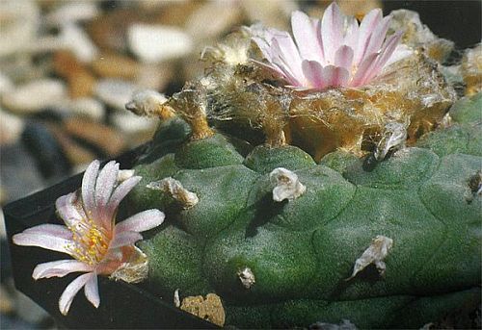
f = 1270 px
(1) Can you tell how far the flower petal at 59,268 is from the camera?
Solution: ~19.8 cm.
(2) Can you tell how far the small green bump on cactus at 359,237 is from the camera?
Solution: ~18.1 cm.
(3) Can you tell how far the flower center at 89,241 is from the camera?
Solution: ~20.3 cm.
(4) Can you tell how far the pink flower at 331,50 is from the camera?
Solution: ~20.2 cm.
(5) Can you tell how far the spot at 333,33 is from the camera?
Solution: ~20.2 cm.
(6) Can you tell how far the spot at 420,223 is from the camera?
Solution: ~18.1 cm.
